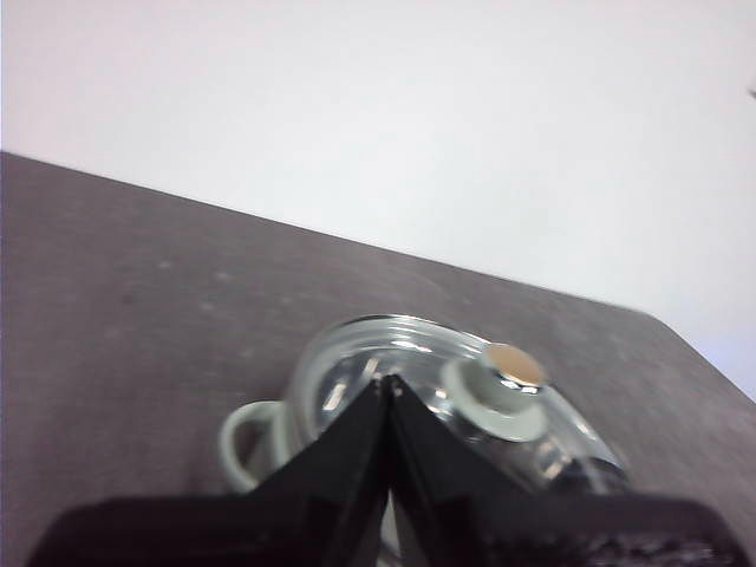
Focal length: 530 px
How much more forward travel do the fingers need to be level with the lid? 15.7 cm
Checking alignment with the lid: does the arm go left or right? right
